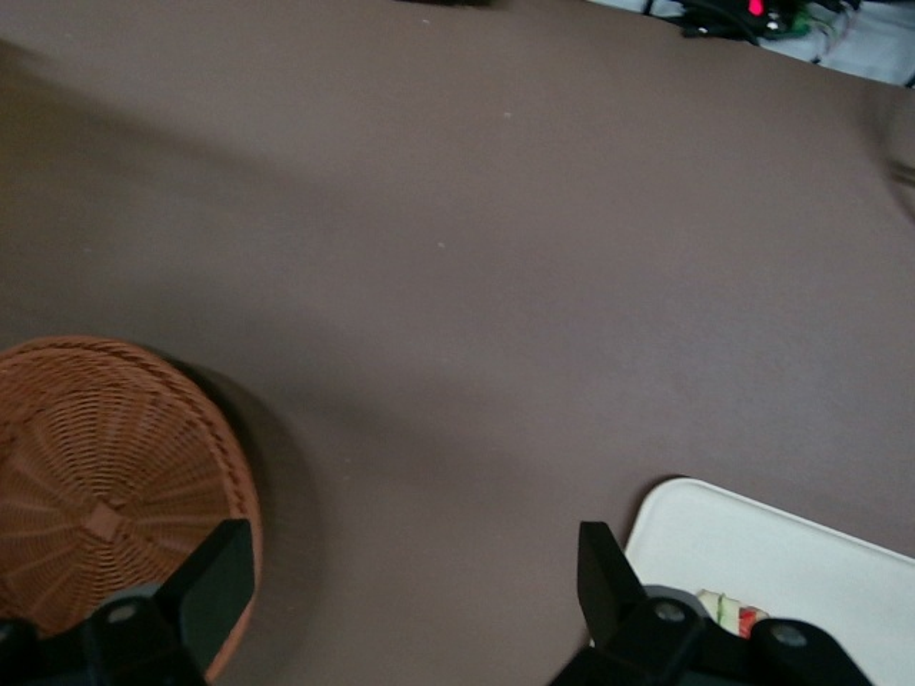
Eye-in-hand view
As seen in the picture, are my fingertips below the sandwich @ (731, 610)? No.
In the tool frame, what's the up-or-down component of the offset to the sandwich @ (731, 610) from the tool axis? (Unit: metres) Nudge it 0.172 meters down.
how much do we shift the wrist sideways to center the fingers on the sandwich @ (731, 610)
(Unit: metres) 0.207 meters to the right, approximately.
